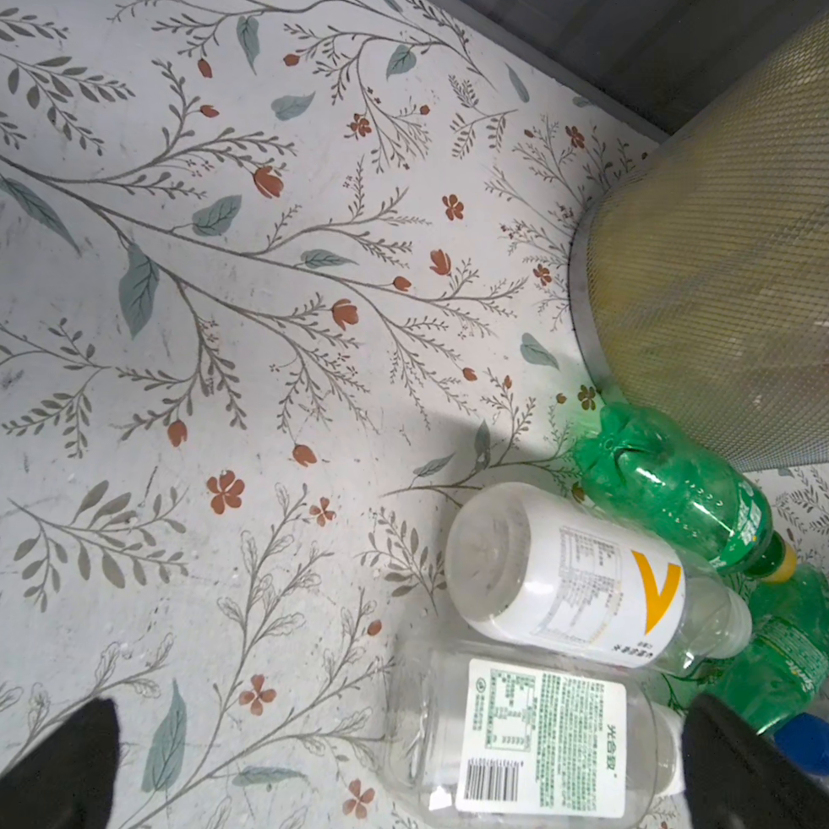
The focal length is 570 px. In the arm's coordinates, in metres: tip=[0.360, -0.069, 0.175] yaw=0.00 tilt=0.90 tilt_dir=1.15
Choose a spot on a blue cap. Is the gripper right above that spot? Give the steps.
Blue cap: at (811, 744)
Where the gripper would land: (209, 666)
Offset right in the image: about 0.343 m
Offset up in the image: about -0.051 m
Image right, in the arm's axes = (cos(yaw), sin(yaw)) = (cos(0.00), sin(0.00)) = (1.000, 0.000)
Image up, in the arm's axes = (-sin(yaw), cos(yaw)) = (0.000, 1.000)
Move = offset right * image right + offset up * image up = 0.343 * (1.000, 0.000) + (-0.051) * (0.000, 1.000) = (0.343, -0.051) m
Target = tip + move = (0.360, -0.069) + (0.343, -0.051) = (0.703, -0.120) m
Distance to move = sqrt(0.343^2 + (-0.051)^2) = 0.347 m
Lined up (within 0.02 m)? 0.347 >= 0.02, so no
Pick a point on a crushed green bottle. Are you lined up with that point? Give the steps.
Crushed green bottle: at (653, 477)
Where the gripper would land: (209, 666)
Offset right in the image: about 0.215 m
Offset up in the image: about 0.083 m
Image right, in the arm's axes = (cos(yaw), sin(yaw)) = (cos(0.00), sin(0.00)) = (1.000, 0.000)
Image up, in the arm's axes = (-sin(yaw), cos(yaw)) = (0.000, 1.000)
Move = offset right * image right + offset up * image up = 0.215 * (1.000, 0.000) + 0.083 * (0.000, 1.000) = (0.215, 0.083) m
Target = tip + move = (0.360, -0.069) + (0.215, 0.083) = (0.575, 0.014) m
Distance to move = sqrt(0.215^2 + 0.083^2) = 0.230 m
Lined up (within 0.02 m)? 0.230 >= 0.02, so no
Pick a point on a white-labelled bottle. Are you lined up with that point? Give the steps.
White-labelled bottle: at (569, 582)
Where the gripper would land: (209, 666)
Offset right in the image: about 0.130 m
Offset up in the image: about 0.029 m
Image right, in the arm's axes = (cos(yaw), sin(yaw)) = (cos(0.00), sin(0.00)) = (1.000, 0.000)
Image up, in the arm's axes = (-sin(yaw), cos(yaw)) = (0.000, 1.000)
Move = offset right * image right + offset up * image up = 0.130 * (1.000, 0.000) + 0.029 * (0.000, 1.000) = (0.130, 0.029) m
Target = tip + move = (0.360, -0.069) + (0.130, 0.029) = (0.490, -0.040) m
Distance to move = sqrt(0.130^2 + 0.029^2) = 0.133 m
Lined up (within 0.02 m)? 0.133 >= 0.02, so no
